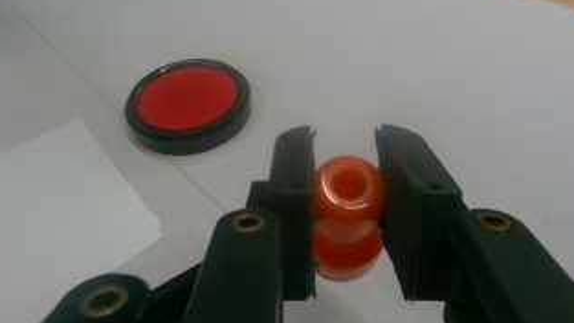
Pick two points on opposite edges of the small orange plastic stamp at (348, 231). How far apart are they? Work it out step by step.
Actual span ≈ 3.1 cm
Edges: (347, 280), (351, 157)
Span in pixels = √((351 − 347)² + (280 − 157)²) = 123 px
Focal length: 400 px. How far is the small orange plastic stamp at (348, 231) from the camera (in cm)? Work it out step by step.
Distance = focal length × actual span / span in pixels = 400 × 3.1 / 123 = 10.1 cm
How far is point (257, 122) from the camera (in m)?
0.22
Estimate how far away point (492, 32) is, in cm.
28.2
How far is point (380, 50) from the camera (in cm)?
26.8
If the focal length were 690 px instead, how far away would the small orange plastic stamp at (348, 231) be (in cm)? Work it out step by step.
Distance = focal length × actual span / span in pixels = 690 × 3.1 / 123 = 17.4 cm
